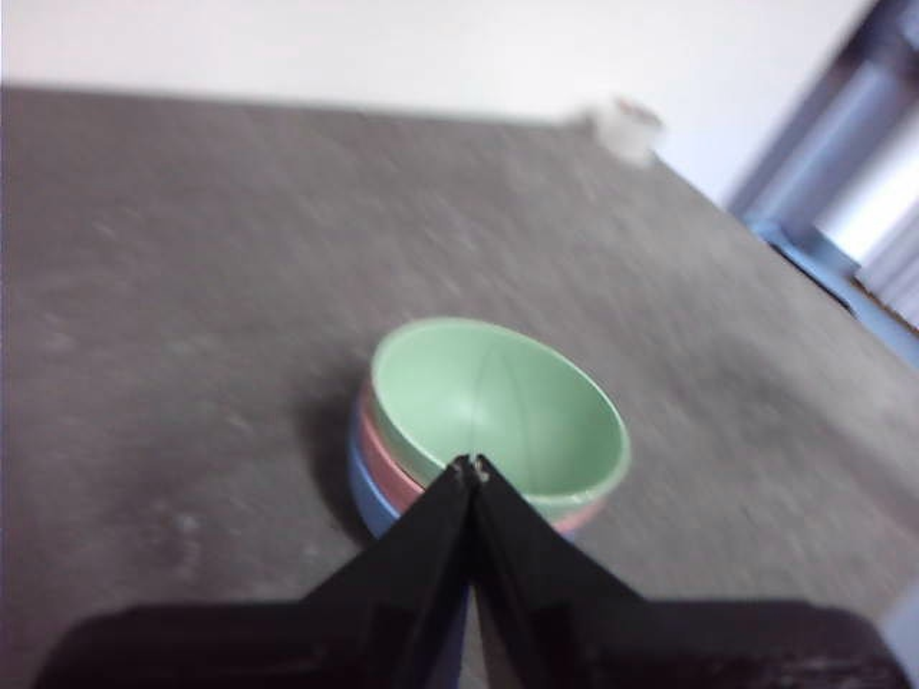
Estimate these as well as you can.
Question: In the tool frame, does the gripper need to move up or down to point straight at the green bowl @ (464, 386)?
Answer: down

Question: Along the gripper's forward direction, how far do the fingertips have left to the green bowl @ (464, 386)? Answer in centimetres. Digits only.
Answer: 29

